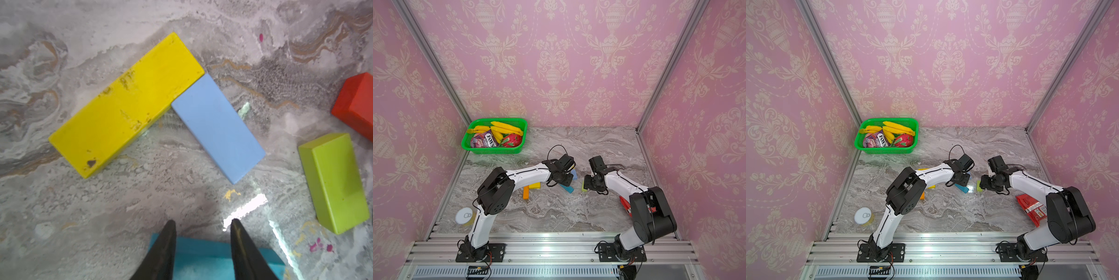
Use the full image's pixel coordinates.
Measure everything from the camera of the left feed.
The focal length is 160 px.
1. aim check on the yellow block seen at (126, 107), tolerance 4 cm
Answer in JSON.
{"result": false}
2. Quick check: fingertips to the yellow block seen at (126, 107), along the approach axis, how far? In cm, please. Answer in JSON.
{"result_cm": 2.4}
